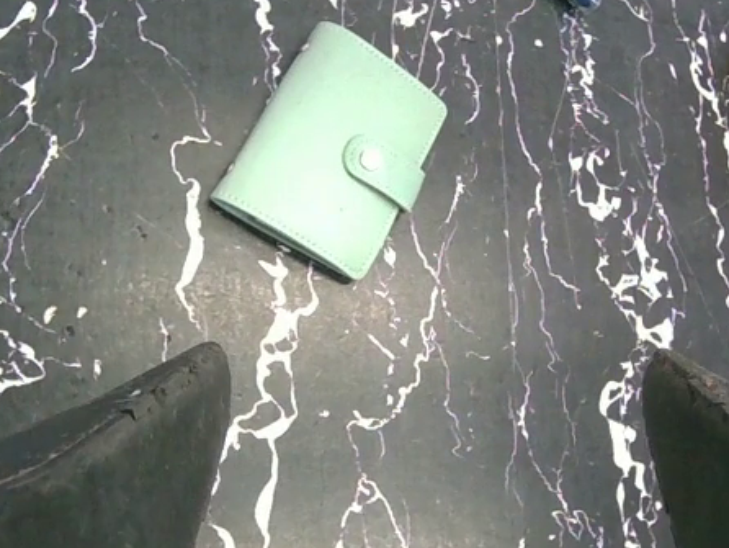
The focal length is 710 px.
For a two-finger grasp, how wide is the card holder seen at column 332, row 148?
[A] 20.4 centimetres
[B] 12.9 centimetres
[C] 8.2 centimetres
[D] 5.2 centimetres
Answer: [C]
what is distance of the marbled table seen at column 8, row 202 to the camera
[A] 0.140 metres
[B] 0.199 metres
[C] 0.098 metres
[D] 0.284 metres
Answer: [D]
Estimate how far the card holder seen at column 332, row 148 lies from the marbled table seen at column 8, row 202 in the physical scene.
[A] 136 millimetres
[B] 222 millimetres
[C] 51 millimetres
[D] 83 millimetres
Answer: [A]
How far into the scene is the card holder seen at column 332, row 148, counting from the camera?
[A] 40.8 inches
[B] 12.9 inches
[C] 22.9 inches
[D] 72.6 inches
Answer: [B]
